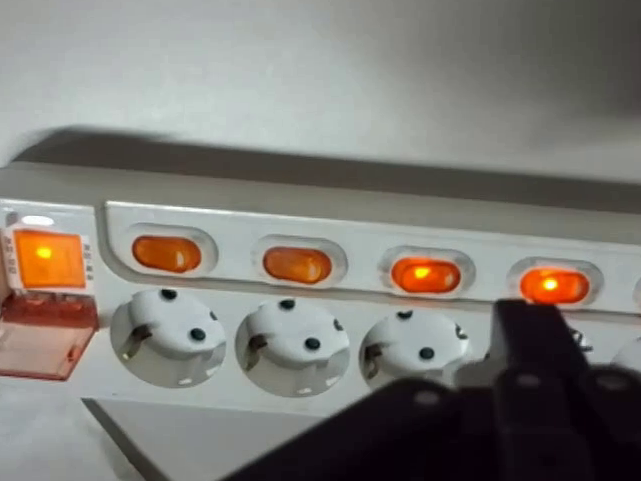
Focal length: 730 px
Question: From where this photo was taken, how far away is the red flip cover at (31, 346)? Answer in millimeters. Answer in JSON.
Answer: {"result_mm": 236}

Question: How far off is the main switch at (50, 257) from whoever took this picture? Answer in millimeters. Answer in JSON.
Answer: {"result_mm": 240}

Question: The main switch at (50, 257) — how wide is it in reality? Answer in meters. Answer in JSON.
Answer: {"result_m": 0.022}

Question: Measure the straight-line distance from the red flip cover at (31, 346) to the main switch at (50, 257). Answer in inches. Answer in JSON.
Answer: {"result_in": 1.2}

